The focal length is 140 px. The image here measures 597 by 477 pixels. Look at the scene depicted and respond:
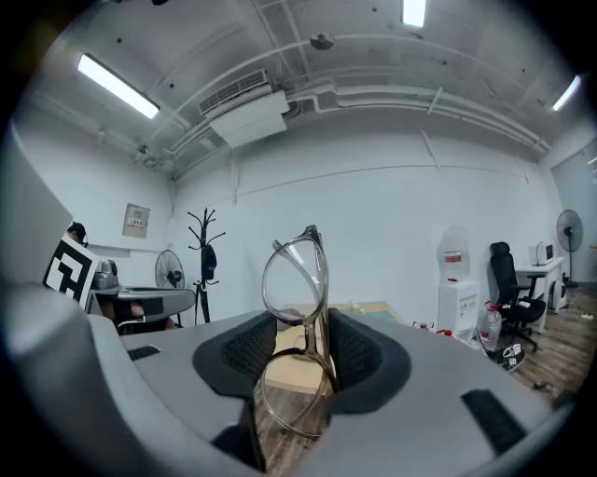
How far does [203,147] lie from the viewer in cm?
238.1

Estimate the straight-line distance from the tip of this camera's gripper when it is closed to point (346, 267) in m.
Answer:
1.527

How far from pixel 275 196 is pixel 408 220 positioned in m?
1.731

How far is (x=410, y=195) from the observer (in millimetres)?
1420

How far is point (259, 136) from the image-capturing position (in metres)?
1.934

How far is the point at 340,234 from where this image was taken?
5.244ft

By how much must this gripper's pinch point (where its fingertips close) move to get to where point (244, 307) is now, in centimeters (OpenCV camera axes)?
(-76.3, 90.1, 169.0)

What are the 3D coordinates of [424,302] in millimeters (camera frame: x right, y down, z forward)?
(1393, 698, 1194)

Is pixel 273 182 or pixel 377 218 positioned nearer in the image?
pixel 377 218

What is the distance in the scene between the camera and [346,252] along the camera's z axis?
60.84 inches

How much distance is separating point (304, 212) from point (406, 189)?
4.324 ft

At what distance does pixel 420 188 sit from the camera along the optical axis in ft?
4.568

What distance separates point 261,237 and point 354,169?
154.7cm

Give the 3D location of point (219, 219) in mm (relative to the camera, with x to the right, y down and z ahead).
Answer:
(-1358, -347, 2196)

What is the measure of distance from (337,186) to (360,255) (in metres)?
0.901

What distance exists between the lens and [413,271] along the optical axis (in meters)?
1.297

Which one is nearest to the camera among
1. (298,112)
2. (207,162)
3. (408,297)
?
(408,297)

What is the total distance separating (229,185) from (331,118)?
2.118m

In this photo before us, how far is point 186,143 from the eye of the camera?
6.542 ft

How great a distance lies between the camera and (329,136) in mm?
1872

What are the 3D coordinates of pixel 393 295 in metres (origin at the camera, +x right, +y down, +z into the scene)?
(1.016, 0.611, 1.322)

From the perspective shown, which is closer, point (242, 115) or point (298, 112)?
point (242, 115)

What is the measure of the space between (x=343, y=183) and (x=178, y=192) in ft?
12.567

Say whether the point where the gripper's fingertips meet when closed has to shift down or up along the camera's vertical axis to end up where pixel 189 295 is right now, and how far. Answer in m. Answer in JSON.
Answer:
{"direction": "down", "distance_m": 0.026}

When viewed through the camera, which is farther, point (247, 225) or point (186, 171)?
point (186, 171)

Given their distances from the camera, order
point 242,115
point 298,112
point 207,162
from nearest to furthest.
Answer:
point 242,115
point 298,112
point 207,162

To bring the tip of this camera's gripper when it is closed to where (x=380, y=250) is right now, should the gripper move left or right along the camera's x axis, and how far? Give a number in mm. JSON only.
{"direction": "right", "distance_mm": 896}
